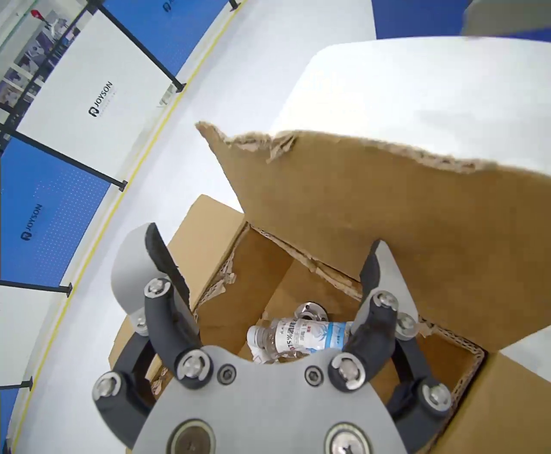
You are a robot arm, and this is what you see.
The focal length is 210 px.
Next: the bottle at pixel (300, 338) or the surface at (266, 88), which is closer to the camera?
The bottle at pixel (300, 338)
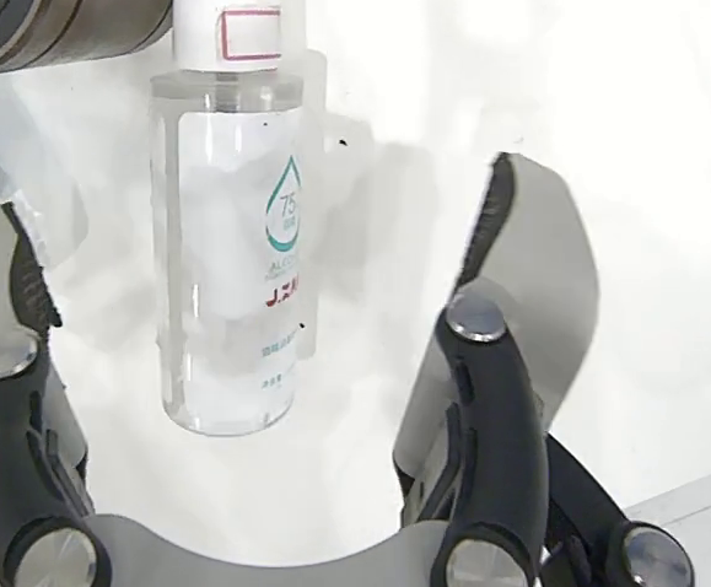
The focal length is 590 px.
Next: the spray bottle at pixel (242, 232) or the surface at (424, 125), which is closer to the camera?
The spray bottle at pixel (242, 232)
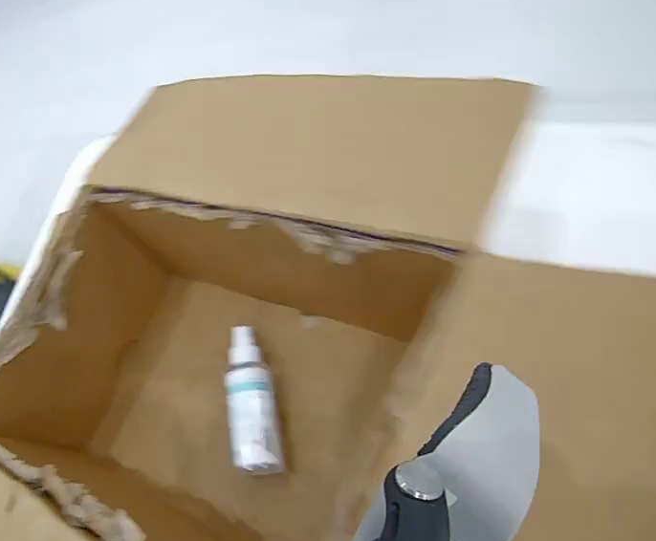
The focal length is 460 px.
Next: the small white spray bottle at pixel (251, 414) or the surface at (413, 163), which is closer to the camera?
The surface at (413, 163)
